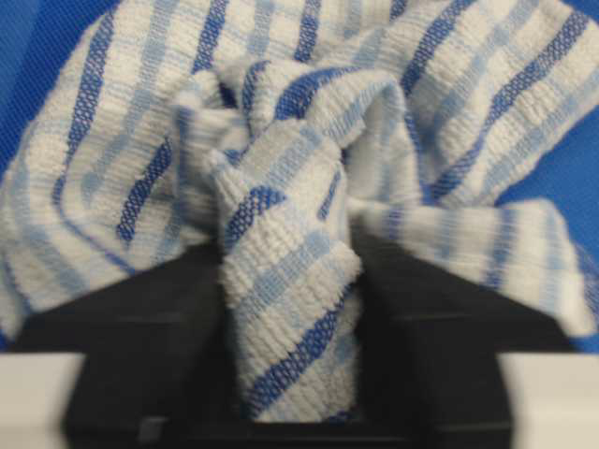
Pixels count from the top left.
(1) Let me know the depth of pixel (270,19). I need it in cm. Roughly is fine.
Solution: Approximately 17 cm
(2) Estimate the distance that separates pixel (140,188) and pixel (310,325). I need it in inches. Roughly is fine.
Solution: Approximately 3 in
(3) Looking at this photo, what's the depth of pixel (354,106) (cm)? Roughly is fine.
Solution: Approximately 14 cm
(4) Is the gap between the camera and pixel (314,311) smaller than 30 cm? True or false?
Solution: True
